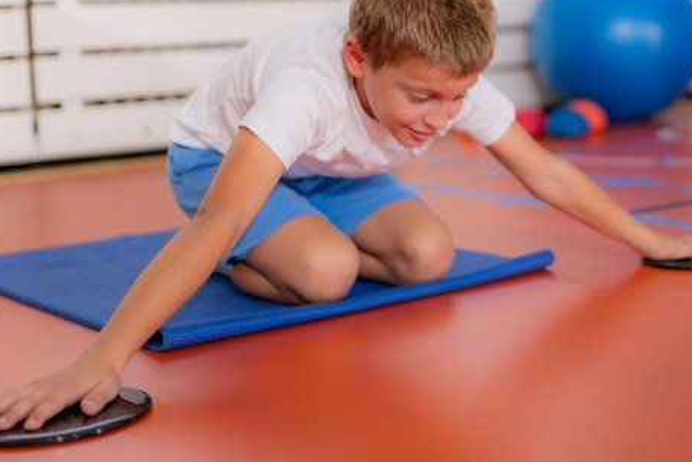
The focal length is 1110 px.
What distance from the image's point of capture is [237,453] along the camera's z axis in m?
1.45

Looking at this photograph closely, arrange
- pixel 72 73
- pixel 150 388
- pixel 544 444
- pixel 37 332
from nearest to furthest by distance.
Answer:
pixel 544 444 → pixel 150 388 → pixel 37 332 → pixel 72 73

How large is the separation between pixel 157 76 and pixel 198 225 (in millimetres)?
3110

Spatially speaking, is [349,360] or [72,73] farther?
[72,73]

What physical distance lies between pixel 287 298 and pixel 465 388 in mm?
610

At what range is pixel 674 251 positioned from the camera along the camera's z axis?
235 cm

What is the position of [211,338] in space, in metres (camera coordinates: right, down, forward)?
(-0.23, 0.19, 1.96)

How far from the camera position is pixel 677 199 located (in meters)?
3.24

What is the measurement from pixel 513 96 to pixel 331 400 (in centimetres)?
433

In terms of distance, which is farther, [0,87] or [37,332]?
[0,87]

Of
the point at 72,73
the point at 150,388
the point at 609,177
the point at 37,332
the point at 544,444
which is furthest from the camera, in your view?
the point at 72,73

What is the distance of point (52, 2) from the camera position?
4398 mm

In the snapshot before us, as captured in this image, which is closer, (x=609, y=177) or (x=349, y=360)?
(x=349, y=360)

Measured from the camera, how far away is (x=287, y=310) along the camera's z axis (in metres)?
2.06

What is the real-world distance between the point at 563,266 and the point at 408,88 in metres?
0.80

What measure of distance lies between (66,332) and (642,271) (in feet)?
3.89

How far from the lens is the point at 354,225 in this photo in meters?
2.34

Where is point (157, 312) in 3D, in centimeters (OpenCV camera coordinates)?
(-27, 12, 161)

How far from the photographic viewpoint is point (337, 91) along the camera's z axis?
2003 millimetres

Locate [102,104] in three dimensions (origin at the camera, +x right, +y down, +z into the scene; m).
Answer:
(-0.99, -0.52, 4.56)

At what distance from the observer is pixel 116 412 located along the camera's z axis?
1.58 m

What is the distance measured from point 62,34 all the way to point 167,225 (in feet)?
5.31

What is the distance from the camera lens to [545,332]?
1.94 meters
